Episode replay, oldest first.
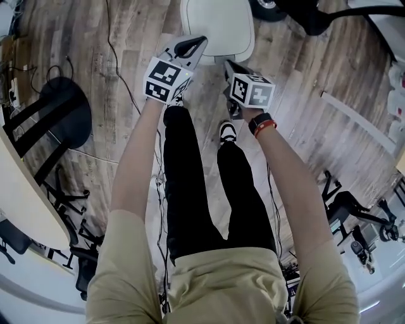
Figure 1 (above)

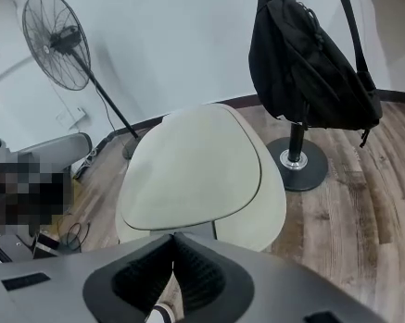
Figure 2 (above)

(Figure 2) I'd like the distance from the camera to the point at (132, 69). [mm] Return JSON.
{"result_mm": 992}
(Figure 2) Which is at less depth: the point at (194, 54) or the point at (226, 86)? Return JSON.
{"result": "point at (194, 54)"}
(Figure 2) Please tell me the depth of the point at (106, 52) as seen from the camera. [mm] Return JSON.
{"result_mm": 869}
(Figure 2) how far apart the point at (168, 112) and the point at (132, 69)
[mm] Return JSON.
{"result_mm": 522}
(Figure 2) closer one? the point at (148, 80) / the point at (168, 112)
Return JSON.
{"result": "point at (148, 80)"}
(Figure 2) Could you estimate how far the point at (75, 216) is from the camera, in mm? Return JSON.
{"result_mm": 855}
